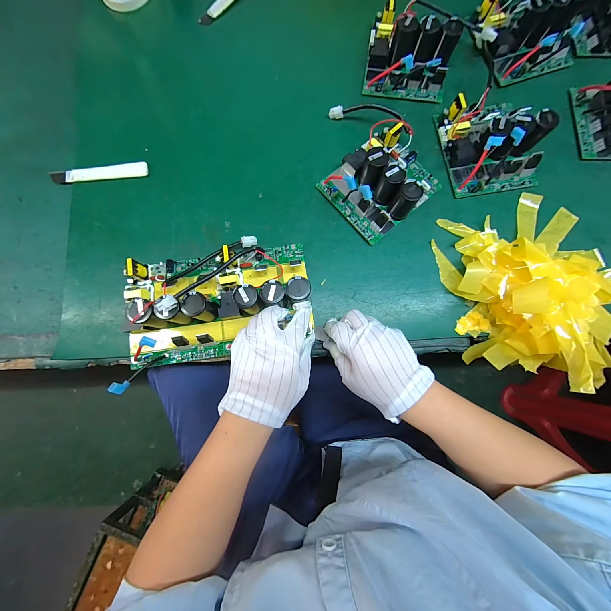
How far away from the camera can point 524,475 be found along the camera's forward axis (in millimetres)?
260

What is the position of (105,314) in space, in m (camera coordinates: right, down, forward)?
(-0.275, 0.012, 0.358)

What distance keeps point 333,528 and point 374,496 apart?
7.3 centimetres

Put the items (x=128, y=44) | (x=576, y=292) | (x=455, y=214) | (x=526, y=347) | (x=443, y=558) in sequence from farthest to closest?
1. (x=128, y=44)
2. (x=455, y=214)
3. (x=526, y=347)
4. (x=576, y=292)
5. (x=443, y=558)

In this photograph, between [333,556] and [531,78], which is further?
[531,78]

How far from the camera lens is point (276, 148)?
39.7cm

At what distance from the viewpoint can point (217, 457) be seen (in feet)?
0.83

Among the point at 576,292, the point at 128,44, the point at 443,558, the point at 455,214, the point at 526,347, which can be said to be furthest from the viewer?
the point at 128,44

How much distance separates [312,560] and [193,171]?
0.48 m

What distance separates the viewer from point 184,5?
0.43m

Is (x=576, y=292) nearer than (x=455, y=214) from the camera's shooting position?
Yes

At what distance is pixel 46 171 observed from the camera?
0.39 m

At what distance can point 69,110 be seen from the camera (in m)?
0.41

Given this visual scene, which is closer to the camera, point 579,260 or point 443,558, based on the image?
point 443,558

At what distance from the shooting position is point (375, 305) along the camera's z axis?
1.167ft

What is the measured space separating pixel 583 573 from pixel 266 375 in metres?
0.26

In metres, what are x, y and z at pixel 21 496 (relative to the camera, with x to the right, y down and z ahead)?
(-1.114, 0.747, 1.017)

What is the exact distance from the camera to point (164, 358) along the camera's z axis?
0.34m

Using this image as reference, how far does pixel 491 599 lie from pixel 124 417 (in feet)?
4.07

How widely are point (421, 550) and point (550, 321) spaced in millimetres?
259

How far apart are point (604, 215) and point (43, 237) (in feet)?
2.63

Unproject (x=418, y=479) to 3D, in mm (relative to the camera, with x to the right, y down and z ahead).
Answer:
(114, 176, 263)

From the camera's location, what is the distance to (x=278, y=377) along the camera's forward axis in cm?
26.6
